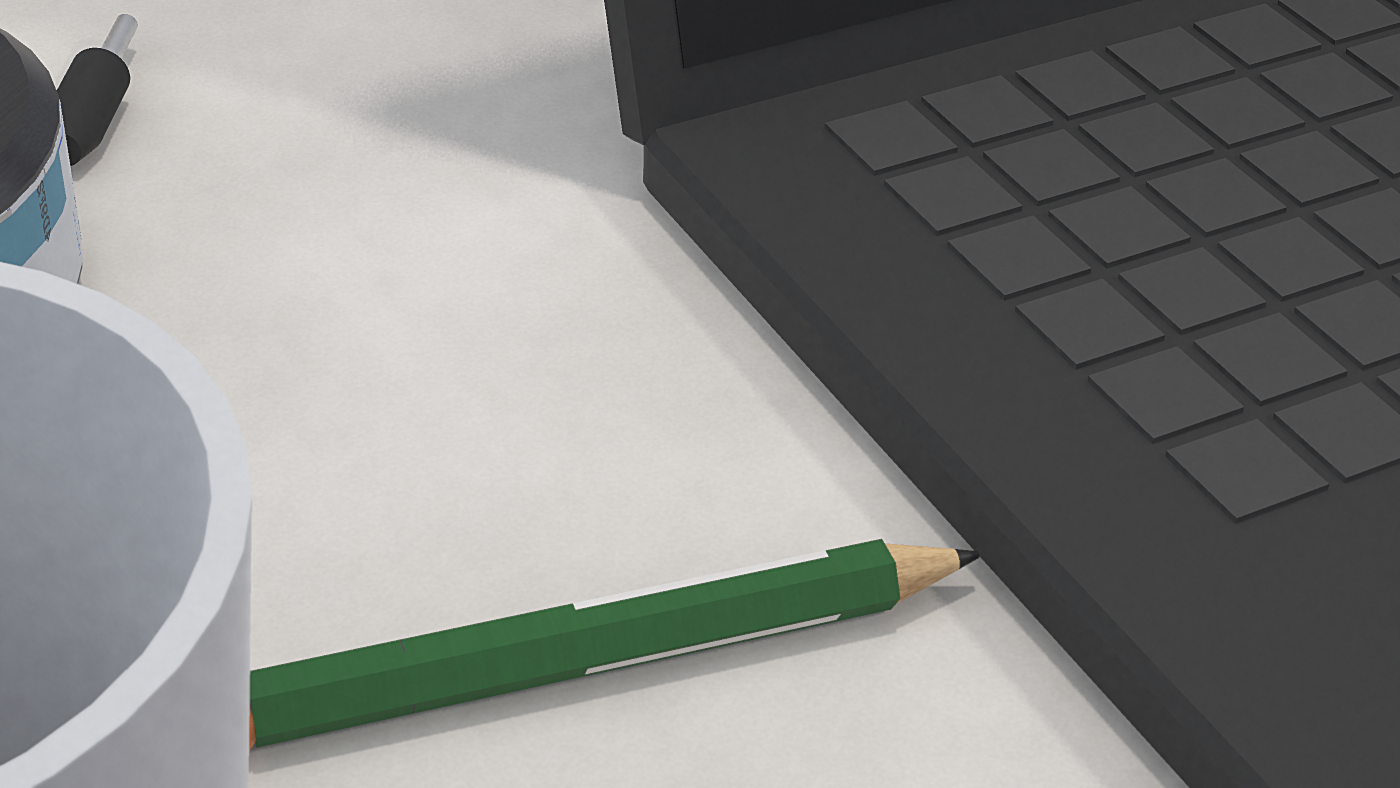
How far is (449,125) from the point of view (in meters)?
0.43

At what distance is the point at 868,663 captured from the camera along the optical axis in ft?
1.09

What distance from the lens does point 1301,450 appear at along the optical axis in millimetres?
352

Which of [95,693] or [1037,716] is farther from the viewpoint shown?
[1037,716]

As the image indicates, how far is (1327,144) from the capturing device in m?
0.41

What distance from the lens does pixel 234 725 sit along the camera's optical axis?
7.54 inches

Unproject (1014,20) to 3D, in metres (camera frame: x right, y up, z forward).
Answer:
(0.056, 0.066, 0.440)

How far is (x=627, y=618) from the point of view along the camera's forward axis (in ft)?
1.07

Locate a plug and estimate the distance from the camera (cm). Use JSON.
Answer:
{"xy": [95, 89], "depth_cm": 42.4}

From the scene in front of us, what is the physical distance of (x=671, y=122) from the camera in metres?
0.41

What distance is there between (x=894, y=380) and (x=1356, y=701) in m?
0.08

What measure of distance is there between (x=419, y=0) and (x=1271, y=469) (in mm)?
199

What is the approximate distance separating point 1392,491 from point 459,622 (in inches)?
5.12

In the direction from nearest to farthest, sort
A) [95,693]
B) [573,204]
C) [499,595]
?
1. [95,693]
2. [499,595]
3. [573,204]

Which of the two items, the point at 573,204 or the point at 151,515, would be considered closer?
the point at 151,515

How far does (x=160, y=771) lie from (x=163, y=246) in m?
0.24

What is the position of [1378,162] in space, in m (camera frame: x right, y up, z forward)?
(0.111, 0.038, 0.409)

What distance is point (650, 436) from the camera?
37.0 centimetres
